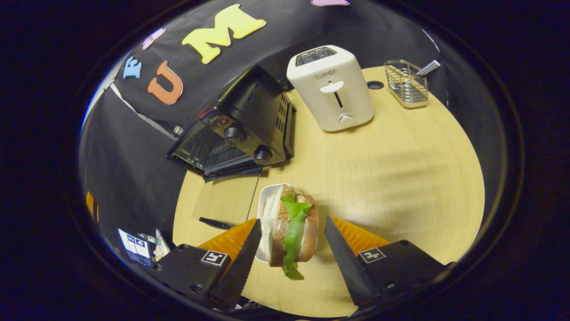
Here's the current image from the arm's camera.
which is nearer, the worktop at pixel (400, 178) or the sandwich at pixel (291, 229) the sandwich
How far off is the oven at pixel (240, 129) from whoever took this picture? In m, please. 0.217 m
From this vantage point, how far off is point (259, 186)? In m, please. 0.347 m
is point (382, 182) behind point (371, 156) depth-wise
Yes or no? no
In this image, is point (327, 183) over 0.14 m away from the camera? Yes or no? yes
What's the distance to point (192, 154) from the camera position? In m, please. 0.402 m
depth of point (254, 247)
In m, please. 0.111 m
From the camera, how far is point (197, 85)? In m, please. 0.515 m
